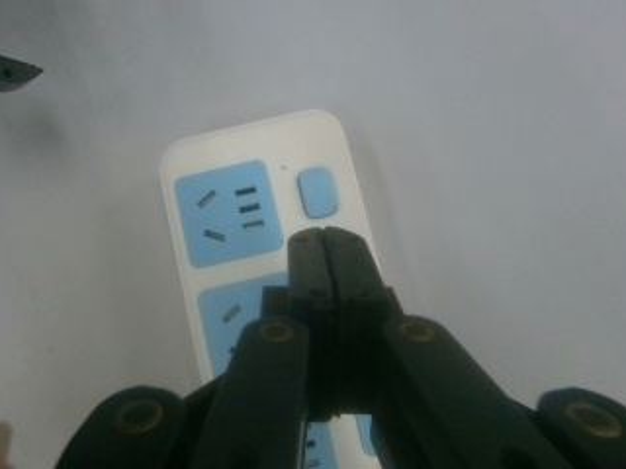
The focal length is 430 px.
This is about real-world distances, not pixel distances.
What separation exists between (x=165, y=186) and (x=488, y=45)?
6.12 inches

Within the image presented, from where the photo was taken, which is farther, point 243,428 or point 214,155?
point 214,155

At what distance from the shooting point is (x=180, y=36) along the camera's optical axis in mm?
188

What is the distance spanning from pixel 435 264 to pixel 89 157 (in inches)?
6.19

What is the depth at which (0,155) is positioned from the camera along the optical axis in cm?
17.7

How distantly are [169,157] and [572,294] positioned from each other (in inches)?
6.87

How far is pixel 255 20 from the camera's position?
190 millimetres

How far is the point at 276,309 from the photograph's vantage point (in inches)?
3.42

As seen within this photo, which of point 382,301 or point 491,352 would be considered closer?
point 382,301

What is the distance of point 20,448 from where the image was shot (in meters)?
0.163

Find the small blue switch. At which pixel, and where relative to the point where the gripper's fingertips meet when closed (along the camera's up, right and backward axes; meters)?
[317,192], offset (0.024, 0.000, -0.042)

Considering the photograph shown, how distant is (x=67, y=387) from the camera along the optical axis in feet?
0.548

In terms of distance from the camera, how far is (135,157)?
7.13 inches

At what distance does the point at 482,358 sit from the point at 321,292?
12.6 centimetres

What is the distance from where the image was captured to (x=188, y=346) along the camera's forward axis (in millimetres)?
173

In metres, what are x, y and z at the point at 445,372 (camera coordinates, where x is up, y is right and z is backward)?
(-0.020, 0.019, -0.064)

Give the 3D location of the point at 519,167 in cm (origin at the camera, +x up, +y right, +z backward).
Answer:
(3.0, 9.0, -19.1)

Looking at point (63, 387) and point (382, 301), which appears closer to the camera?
point (382, 301)
